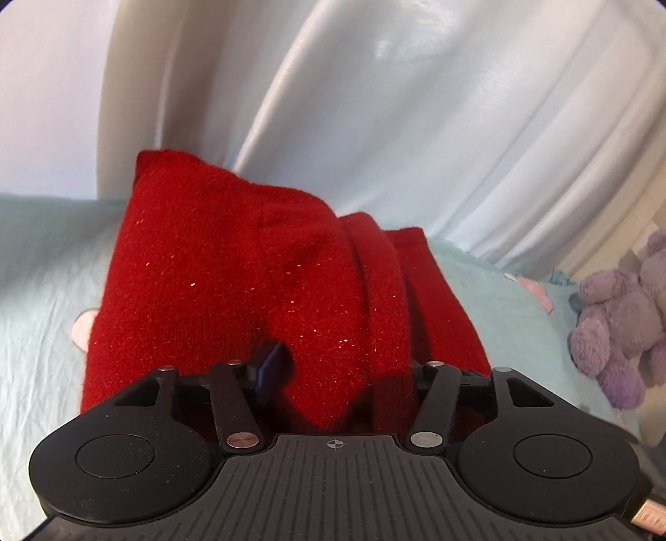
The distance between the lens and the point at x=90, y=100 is 7.7 inches.
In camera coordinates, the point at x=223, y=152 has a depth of 11.9 inches.
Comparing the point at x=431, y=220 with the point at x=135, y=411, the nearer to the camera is the point at x=135, y=411.
